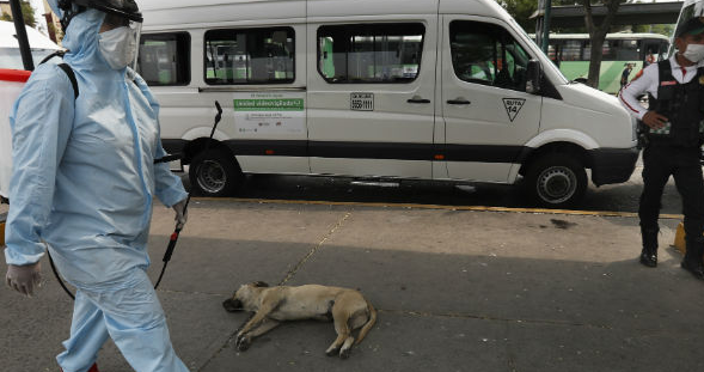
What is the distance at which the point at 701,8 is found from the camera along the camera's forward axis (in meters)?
6.88

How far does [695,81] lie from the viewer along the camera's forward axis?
3.56m

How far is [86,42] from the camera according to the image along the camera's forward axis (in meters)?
2.01

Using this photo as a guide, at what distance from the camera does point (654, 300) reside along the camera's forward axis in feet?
11.2

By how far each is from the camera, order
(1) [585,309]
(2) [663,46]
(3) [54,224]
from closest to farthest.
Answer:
(3) [54,224]
(1) [585,309]
(2) [663,46]

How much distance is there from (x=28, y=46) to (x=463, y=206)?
16.3ft

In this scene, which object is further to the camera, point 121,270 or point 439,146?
point 439,146

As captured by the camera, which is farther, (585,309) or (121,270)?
(585,309)

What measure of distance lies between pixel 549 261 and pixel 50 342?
12.2ft

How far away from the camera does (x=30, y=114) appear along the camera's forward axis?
6.09ft

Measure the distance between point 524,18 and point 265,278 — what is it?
1667 inches

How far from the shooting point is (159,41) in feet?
21.2

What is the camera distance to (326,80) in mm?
6016

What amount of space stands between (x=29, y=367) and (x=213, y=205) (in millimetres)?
3506

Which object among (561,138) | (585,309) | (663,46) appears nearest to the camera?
(585,309)

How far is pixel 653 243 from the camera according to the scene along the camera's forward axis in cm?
399

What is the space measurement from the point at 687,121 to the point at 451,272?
2087 mm

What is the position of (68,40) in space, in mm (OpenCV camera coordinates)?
(-1152, -594, 2022)

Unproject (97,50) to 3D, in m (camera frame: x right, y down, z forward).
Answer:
(-1.04, -0.55, 2.03)

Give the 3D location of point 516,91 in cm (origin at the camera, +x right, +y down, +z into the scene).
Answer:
(188, -107, 555)

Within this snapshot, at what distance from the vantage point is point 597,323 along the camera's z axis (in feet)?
10.3

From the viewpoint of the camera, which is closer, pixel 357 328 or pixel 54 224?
pixel 54 224

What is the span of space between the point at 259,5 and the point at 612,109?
430 centimetres
